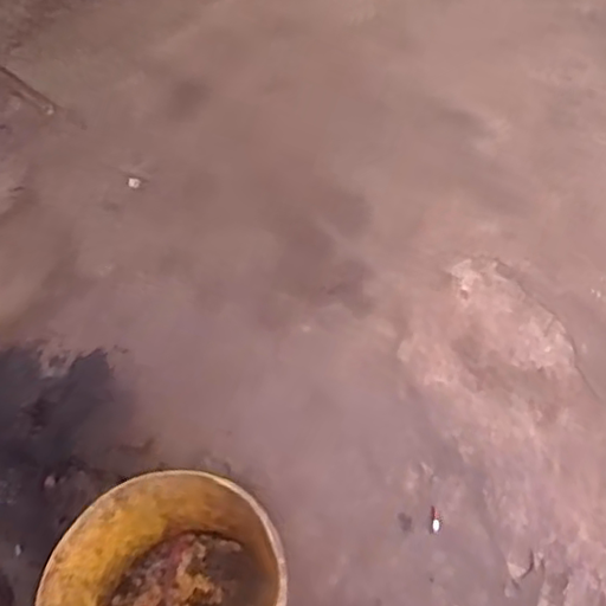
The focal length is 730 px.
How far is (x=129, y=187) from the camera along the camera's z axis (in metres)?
1.887

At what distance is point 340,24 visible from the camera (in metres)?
2.186

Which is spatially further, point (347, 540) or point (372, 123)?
point (372, 123)

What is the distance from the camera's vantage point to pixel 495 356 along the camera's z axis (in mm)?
1619

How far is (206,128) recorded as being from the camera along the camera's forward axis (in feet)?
6.543

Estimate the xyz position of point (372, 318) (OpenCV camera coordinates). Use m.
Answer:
(0.156, 0.031, 1.631)

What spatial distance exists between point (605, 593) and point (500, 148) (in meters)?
1.088

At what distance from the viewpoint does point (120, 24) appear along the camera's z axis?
2134 mm

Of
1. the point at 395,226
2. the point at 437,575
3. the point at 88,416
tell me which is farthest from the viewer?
the point at 395,226

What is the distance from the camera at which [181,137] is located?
1.974 m

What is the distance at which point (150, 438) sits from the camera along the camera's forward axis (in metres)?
1.598

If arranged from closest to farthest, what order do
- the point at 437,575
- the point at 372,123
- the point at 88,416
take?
1. the point at 437,575
2. the point at 88,416
3. the point at 372,123

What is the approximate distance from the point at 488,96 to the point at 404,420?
1031 millimetres

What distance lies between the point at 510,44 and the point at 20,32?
4.659 feet

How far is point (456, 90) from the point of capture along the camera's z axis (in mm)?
2075

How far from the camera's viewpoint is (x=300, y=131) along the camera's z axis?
6.555 ft

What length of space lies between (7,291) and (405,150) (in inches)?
40.63

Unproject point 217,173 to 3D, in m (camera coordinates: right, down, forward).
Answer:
(-0.220, -0.343, 1.928)

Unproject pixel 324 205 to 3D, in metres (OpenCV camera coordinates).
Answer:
(0.058, -0.252, 1.857)

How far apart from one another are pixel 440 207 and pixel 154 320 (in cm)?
73.9

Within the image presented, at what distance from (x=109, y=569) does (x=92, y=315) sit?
0.558 meters

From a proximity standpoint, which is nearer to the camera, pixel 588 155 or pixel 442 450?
pixel 442 450

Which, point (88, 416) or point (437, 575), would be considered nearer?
point (437, 575)
